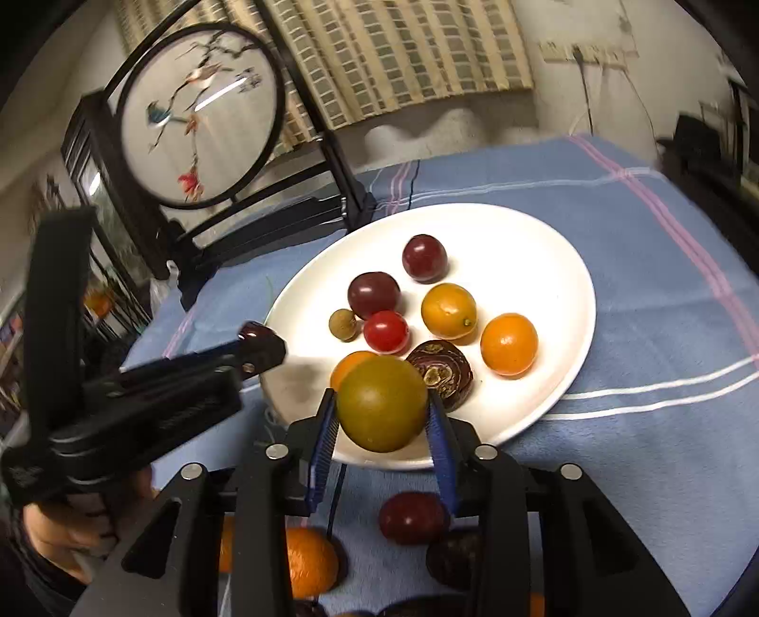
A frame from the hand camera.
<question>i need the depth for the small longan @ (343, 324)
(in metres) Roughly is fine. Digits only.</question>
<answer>0.22</answer>
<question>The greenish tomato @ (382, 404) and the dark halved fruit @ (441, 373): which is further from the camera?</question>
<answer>dark halved fruit</answer>
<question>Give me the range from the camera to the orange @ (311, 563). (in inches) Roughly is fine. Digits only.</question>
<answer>4</answer>
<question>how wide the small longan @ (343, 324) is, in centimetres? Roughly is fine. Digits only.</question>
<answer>2</answer>
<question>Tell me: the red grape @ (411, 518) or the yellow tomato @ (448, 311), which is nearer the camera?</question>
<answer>red grape</answer>
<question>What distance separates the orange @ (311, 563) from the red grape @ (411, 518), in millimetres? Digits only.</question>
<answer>56</answer>
